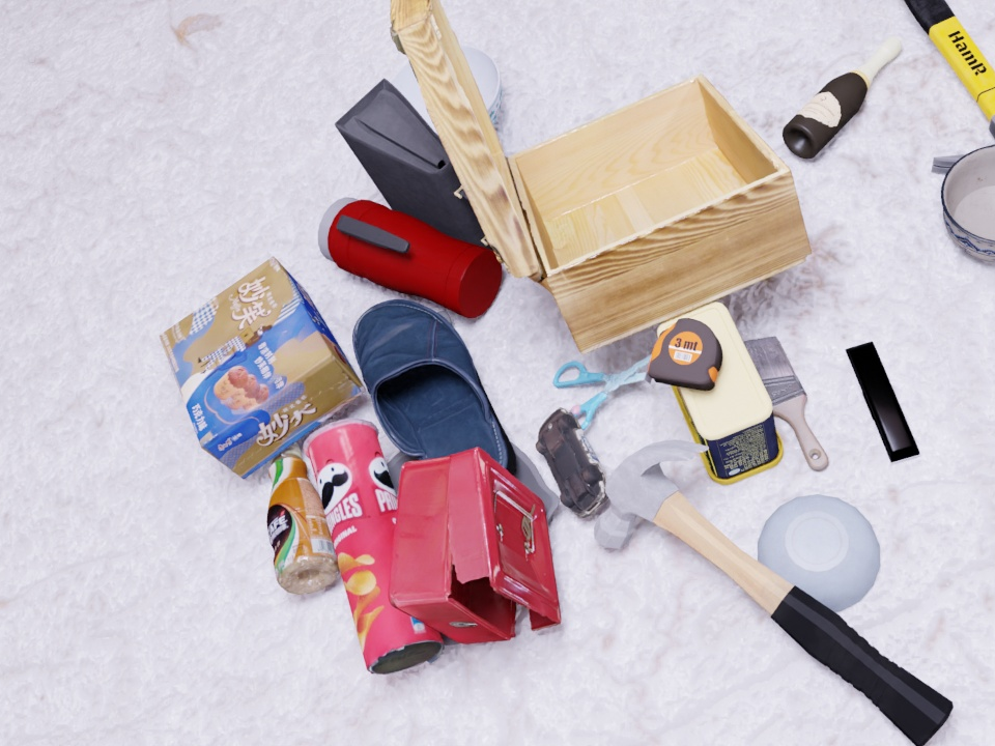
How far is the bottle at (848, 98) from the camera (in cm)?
103.0
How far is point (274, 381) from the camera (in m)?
0.970
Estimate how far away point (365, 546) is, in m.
0.834
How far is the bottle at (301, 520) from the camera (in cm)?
94.3
